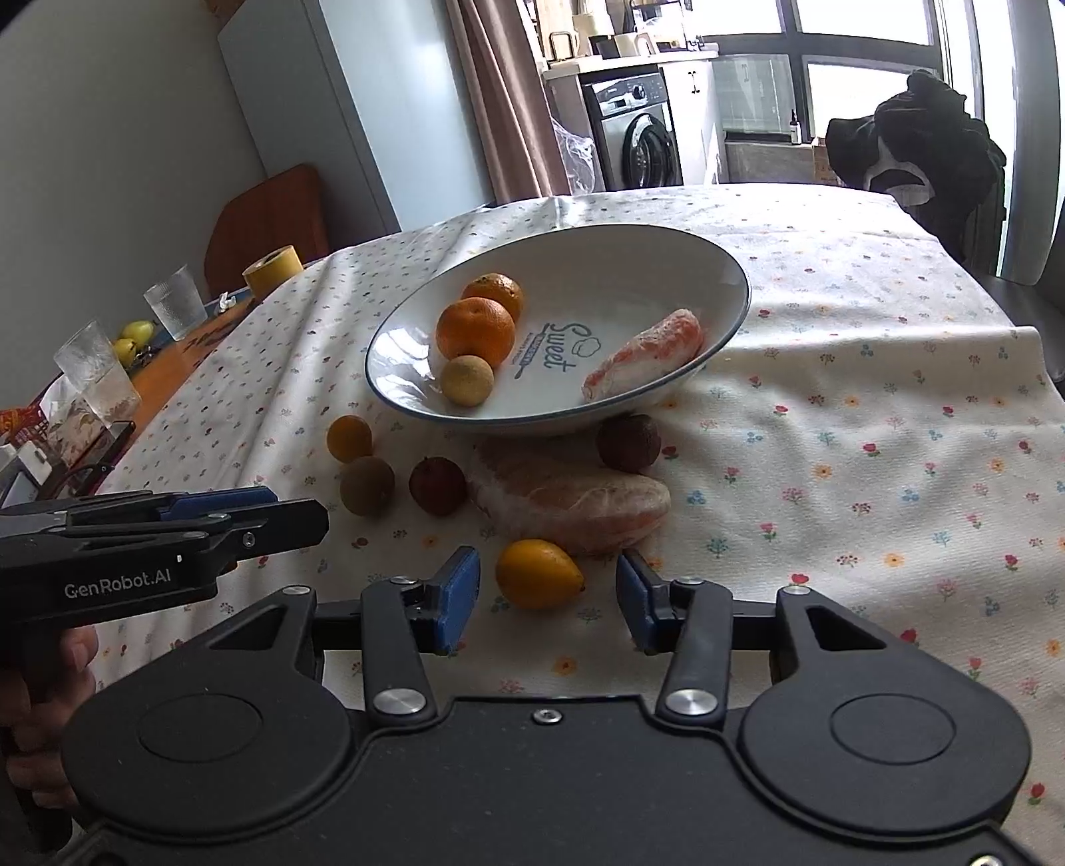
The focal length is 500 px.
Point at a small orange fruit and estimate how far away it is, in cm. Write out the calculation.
Position in the image: (474, 326)
Edges: (437, 323), (514, 338)
Size in the image = √((514 − 437)² + (338 − 323)²) = 78 px
Real size ≈ 4.3 cm
Distance = focal length × real size / size in the image = 500 × 4.3 / 78 = 27.6 cm
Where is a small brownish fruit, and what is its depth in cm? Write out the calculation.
Position in the image: (626, 443)
Edges: (597, 449), (660, 439)
Size in the image = √((660 − 597)² + (449 − 439)²) = 64 px
Real size ≈ 2.6 cm
Distance = focal length × real size / size in the image = 500 × 2.6 / 64 = 20.3 cm
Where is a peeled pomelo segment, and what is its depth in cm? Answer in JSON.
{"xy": [590, 509], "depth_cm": 17.2}
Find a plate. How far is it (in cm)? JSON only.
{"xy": [597, 284], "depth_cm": 31.1}
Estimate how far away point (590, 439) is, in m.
0.22
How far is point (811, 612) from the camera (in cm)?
7.8
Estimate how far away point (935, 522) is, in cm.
14.4
